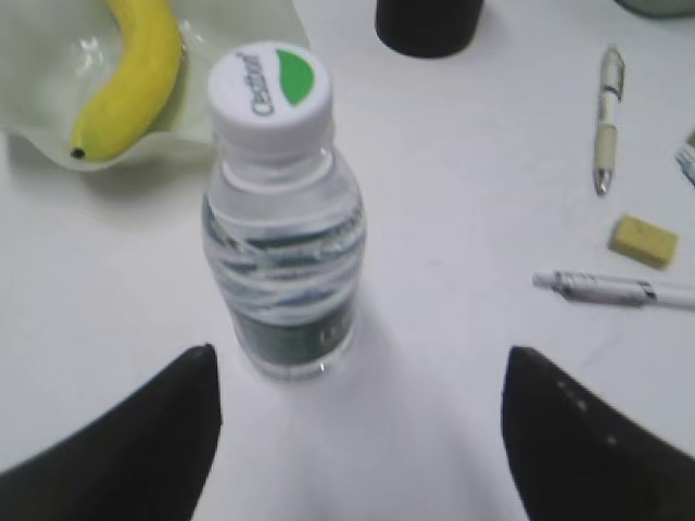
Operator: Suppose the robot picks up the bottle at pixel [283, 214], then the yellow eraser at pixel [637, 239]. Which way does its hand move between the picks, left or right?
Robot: right
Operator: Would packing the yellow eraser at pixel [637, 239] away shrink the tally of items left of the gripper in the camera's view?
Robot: no
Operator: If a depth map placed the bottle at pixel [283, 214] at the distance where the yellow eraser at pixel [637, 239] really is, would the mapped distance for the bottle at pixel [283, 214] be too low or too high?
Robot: too high
